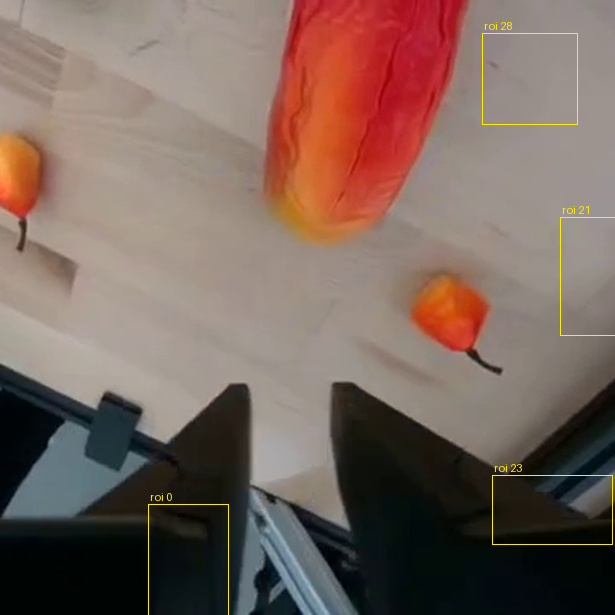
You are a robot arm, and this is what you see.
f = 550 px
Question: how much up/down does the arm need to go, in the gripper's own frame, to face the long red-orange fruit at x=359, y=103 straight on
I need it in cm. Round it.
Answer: up: 6 centimetres

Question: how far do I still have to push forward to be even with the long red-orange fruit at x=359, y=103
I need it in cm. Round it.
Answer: approximately 8 centimetres

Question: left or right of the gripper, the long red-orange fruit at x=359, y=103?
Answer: right

